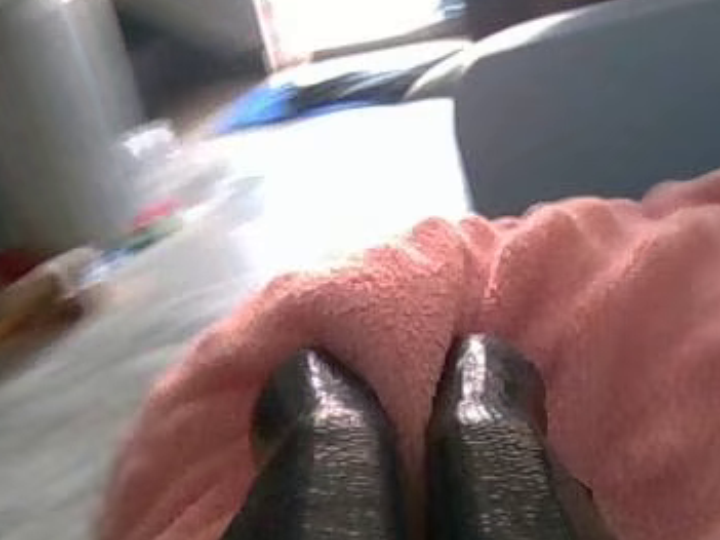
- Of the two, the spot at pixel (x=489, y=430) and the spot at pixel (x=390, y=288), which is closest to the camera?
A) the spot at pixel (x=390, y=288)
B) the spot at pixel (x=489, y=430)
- B
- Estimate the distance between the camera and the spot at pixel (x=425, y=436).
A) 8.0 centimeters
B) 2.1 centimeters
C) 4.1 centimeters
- A
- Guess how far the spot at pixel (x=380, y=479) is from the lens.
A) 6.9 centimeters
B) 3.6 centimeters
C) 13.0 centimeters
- A
